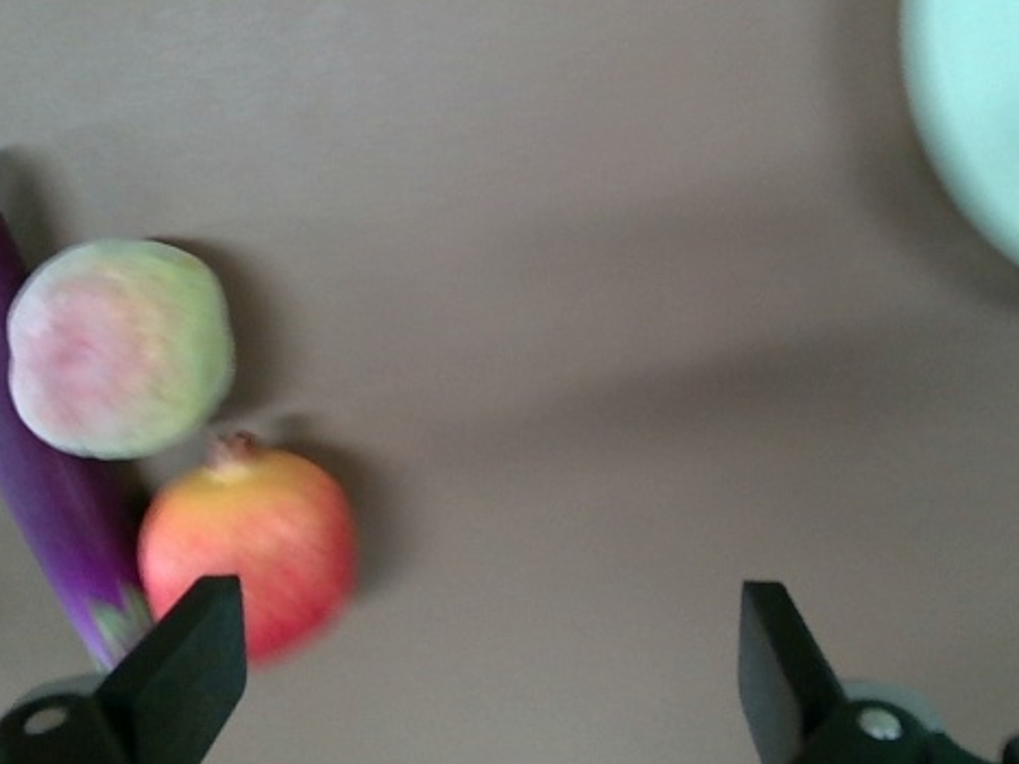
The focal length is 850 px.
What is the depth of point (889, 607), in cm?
36.0
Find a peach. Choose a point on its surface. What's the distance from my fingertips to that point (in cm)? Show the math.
Where the fingertips would meet: pixel (499, 601), depth ≈ 16.4 cm
Peach: pixel (121, 343), depth ≈ 28.2 cm
Ahead = object depth - fingertip depth = 28.2 - 16.4 = 11.8 cm
Right of the fingertips ≈ -13.5 cm
Down from the fingertips ≈ -4.3 cm
Straight-line distance = √(ahead² + right² + down²) = √(11.8² + (-13.5)² + (-4.3)²) = 18.4 cm
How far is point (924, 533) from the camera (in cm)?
35.4
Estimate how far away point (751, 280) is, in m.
0.334
